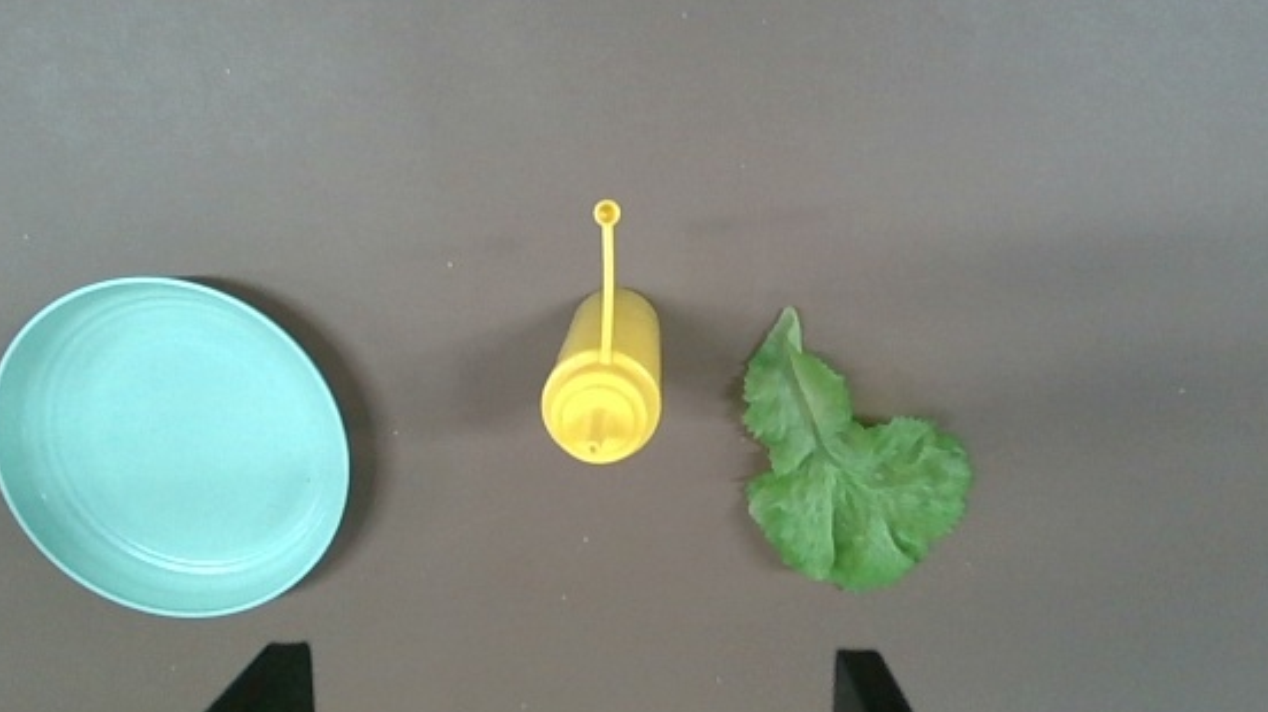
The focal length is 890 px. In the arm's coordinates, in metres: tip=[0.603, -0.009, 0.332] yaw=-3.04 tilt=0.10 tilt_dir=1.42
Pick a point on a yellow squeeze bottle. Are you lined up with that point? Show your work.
Yellow squeeze bottle: at (600, 398)
Going straight down, the gripper lands at: (617, 404)
Offset right in the picture ≈ -0.007 m
Offset up in the picture ≈ 0.003 m
Picture right, in the arm's axes = (cos(yaw), sin(yaw)) = (cos(-3.04), sin(-3.04)) = (-0.995, -0.101)
Picture up, in the arm's axes = (-sin(yaw), cos(yaw)) = (0.101, -0.995)
Move = offset right * picture right + offset up * picture up = -0.007 * (-0.995, -0.101) + 0.003 * (0.101, -0.995) = (0.007, -0.002) m
Goal = tip + move = (0.603, -0.009) + (0.007, -0.002) = (0.610, -0.011) m
Length of the move = sqrt(0.007^2 + (-0.002)^2) = 0.007 m
Lined up (within 0.02 m)? 0.007 < 0.02, so yes
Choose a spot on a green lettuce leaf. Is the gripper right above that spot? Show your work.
Green lettuce leaf: at (855, 501)
Going straight down, the gripper lands at: (617, 404)
Offset right in the picture ≈ 0.127 m
Offset up in the picture ≈ -0.098 m
Picture right, in the arm's axes = (cos(yaw), sin(yaw)) = (cos(-3.04), sin(-3.04)) = (-0.995, -0.101)
Picture up, in the arm's axes = (-sin(yaw), cos(yaw)) = (0.101, -0.995)
Move = offset right * picture right + offset up * picture up = 0.127 * (-0.995, -0.101) + (-0.098) * (0.101, -0.995) = (-0.136, 0.085) m
Goal = tip + move = (0.603, -0.009) + (-0.136, 0.085) = (0.467, 0.076) m
Length of the move = sqrt((-0.136)^2 + 0.085^2) = 0.160 m
Lined up (within 0.02 m)? 0.160 >= 0.02, so no
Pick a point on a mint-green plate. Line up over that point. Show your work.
Mint-green plate: at (171, 444)
Going straight down, the gripper lands at: (617, 404)
Offset right in the picture ≈ -0.261 m
Offset up in the picture ≈ -0.065 m
Picture right, in the arm's axes = (cos(yaw), sin(yaw)) = (cos(-3.04), sin(-3.04)) = (-0.995, -0.101)
Picture up, in the arm's axes = (-sin(yaw), cos(yaw)) = (0.101, -0.995)
Move = offset right * picture right + offset up * picture up = -0.261 * (-0.995, -0.101) + (-0.065) * (0.101, -0.995) = (0.253, 0.091) m
Goal = tip + move = (0.603, -0.009) + (0.253, 0.091) = (0.856, 0.082) m
Length of the move = sqrt(0.253^2 + 0.091^2) = 0.269 m
Lined up before the move (within 0.02 m)? 0.269 >= 0.02, so no
